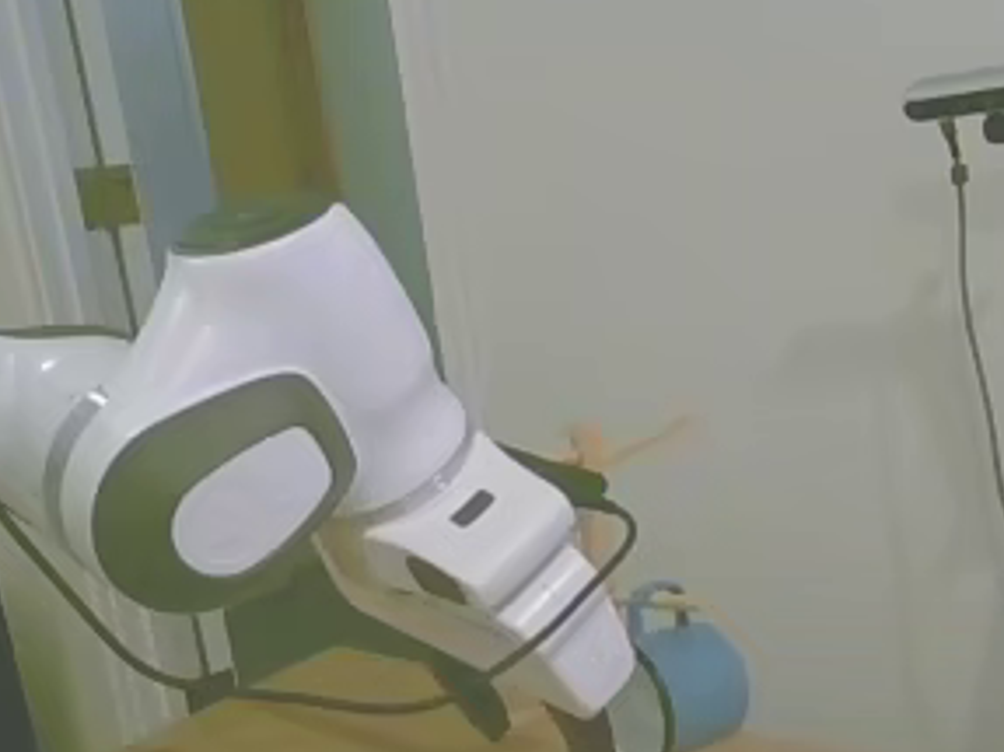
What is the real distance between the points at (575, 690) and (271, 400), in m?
0.187
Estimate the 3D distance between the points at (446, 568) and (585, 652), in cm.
7.4
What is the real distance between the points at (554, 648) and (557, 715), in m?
0.087
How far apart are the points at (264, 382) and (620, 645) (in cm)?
20.0
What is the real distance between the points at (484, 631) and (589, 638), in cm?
6.0
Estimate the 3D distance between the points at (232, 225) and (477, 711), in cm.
32.5
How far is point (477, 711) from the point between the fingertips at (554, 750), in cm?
4.8
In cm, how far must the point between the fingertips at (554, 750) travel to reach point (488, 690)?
5.0
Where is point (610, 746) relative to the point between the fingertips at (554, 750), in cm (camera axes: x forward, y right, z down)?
-4.9, 2.8, -1.1
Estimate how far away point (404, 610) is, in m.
0.705
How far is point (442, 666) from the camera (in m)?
0.750
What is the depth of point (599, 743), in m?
0.696
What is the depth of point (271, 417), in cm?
53.3
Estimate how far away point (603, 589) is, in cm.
61.1
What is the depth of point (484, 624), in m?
0.643
